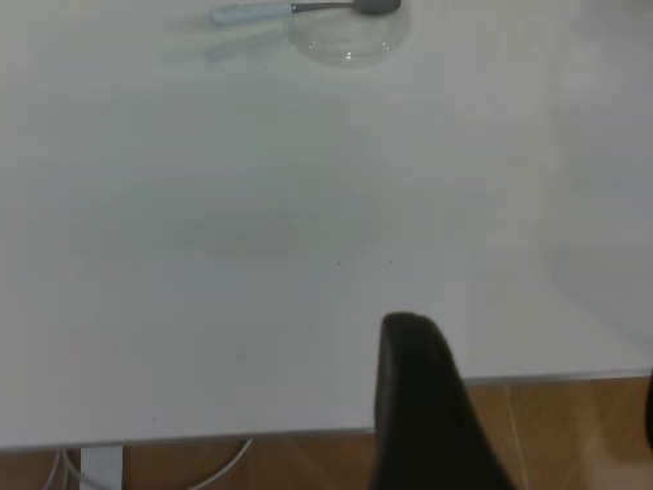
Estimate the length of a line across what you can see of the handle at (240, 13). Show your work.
True size ≈ 5.8 cm
Opposite edges: (209, 16), (291, 10)
Size in the image = √((291 - 209)² + (16 - 10)²) = 82 px
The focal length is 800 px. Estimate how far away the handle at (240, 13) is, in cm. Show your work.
Depth = focal length · true size / size in the image = 800 · 5.8 / 82 = 56.6 cm
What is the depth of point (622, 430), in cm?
122.5
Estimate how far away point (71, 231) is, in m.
0.494
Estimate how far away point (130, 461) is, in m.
1.235
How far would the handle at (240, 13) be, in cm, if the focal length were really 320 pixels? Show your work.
Depth = focal length · true size / size in the image = 320 · 5.8 / 82 = 22.6 cm
